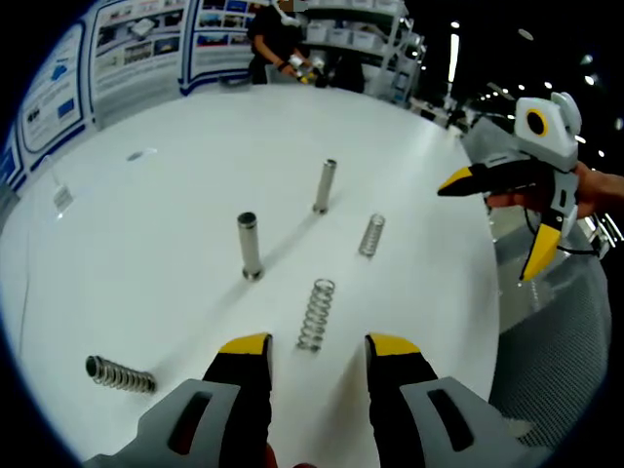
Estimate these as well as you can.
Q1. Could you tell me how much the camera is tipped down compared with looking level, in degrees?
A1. Roughly 46 degrees.

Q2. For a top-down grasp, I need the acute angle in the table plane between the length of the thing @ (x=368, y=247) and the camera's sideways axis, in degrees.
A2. Roughly 65 degrees.

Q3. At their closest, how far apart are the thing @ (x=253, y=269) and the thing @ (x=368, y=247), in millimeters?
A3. Roughly 88 mm.

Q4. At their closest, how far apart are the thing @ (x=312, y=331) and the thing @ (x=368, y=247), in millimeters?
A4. Roughly 44 mm.

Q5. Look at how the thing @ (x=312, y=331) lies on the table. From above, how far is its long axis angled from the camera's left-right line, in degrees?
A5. Roughly 75 degrees.

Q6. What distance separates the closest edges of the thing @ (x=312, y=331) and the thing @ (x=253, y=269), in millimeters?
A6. Roughly 40 mm.

